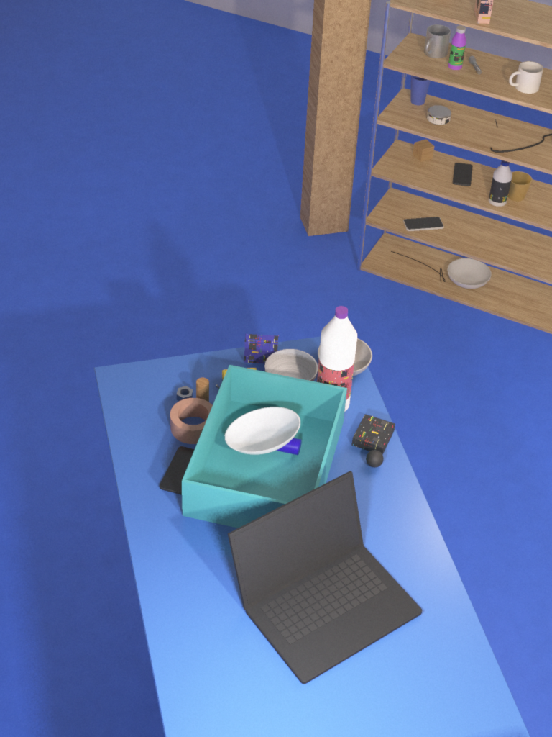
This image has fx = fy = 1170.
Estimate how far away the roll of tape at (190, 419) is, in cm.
300.4
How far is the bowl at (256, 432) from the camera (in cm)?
282.0
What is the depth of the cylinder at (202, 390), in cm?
300.9
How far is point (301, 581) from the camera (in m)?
2.574
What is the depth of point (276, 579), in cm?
253.6
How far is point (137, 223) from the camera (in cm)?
482.5
